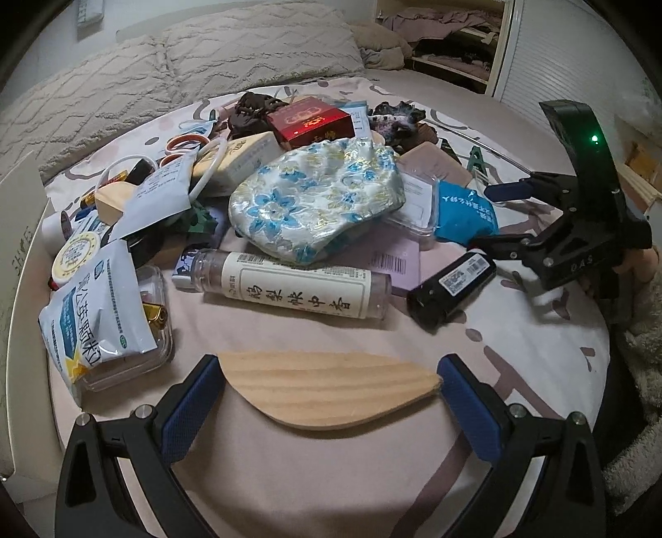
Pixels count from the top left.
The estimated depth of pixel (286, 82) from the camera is 54.7 centimetres.
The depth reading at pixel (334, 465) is 8.5 centimetres.
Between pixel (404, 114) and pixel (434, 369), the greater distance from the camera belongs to pixel (404, 114).
